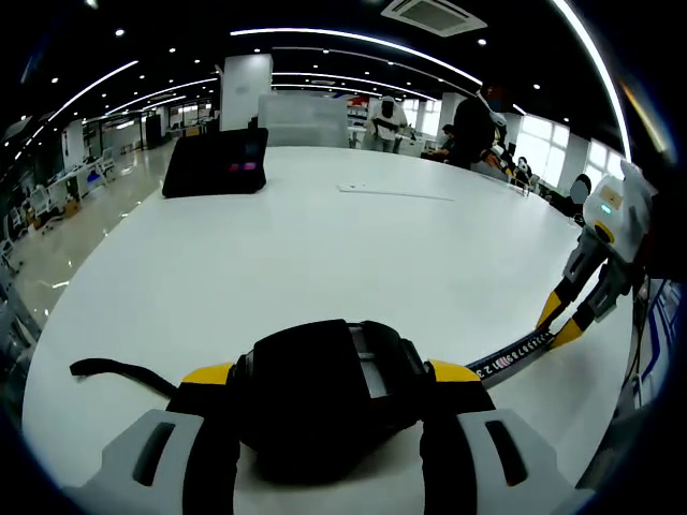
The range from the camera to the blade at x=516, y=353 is 0.159 metres.
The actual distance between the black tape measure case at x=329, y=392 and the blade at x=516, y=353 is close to 0.210 metres.
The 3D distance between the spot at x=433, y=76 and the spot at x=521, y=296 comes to 6.475 metres.
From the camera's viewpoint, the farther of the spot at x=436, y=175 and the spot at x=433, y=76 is the spot at x=433, y=76.
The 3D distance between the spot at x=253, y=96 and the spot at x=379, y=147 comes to 3.629 metres.
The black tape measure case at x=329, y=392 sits 0.065 metres from the camera.
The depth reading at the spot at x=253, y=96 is 4.004 metres.
